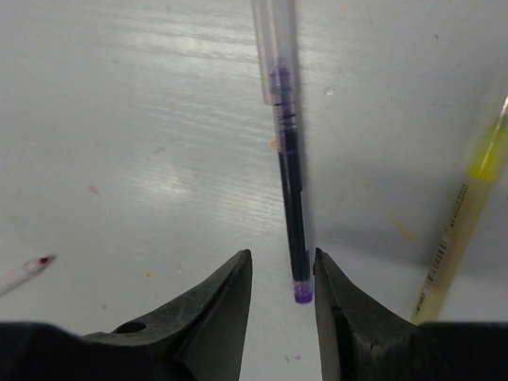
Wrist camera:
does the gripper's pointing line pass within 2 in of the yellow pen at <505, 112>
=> no
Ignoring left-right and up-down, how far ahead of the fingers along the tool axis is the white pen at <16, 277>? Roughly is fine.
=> ~4 cm
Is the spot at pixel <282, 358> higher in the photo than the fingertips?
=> no
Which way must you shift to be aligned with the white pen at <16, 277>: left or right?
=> left
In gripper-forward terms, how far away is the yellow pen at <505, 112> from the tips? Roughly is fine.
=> ~4 cm
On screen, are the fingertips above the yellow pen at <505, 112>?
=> no
